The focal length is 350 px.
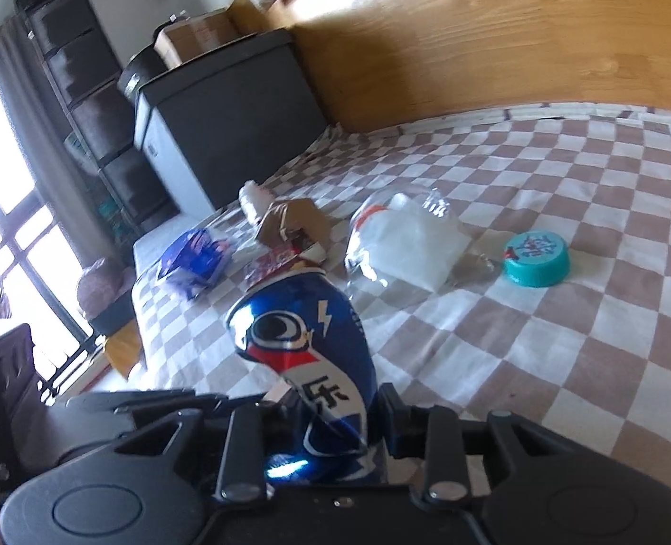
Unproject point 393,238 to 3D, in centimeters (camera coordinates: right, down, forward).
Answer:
(4.6, -2.8, 28.2)

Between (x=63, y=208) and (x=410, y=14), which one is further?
(x=63, y=208)

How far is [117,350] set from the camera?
135.5 centimetres

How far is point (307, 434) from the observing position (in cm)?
10.8

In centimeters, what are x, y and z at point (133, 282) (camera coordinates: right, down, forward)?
(-93.3, 2.9, 144.2)

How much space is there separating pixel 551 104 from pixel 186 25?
942 mm

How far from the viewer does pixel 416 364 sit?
0.668ft

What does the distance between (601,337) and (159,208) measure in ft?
4.904

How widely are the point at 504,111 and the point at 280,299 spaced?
516mm

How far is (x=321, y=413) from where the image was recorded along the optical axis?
0.351ft

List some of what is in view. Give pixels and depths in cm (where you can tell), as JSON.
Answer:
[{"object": "teal lid", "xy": [537, 257], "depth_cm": 20.8}, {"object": "window", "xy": [3, 211]}, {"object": "can", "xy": [312, 353], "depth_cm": 11.5}]

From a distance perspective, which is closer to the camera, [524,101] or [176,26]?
[524,101]

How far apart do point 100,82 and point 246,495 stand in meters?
1.599

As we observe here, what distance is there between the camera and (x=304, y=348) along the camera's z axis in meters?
0.115

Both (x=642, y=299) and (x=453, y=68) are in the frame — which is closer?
(x=642, y=299)

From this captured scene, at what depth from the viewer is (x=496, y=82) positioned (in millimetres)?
452

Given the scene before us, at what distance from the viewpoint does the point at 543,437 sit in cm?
6.8

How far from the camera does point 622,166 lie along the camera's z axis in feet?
0.879
